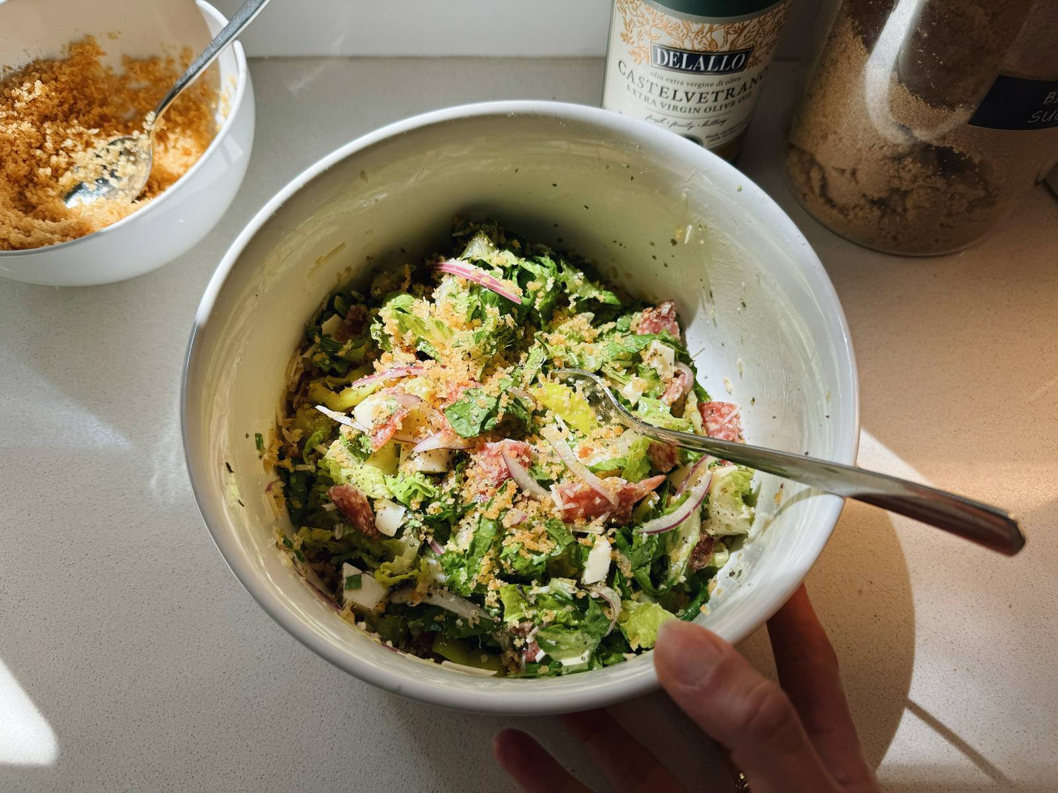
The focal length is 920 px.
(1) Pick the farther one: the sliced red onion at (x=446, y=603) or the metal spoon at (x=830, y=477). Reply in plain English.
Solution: The sliced red onion.
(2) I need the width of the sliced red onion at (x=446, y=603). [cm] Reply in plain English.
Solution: About 0.7cm across.
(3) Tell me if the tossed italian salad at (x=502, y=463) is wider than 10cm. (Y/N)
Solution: Y
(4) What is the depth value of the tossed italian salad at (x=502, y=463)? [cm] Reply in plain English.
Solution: Depth: 37.4cm.
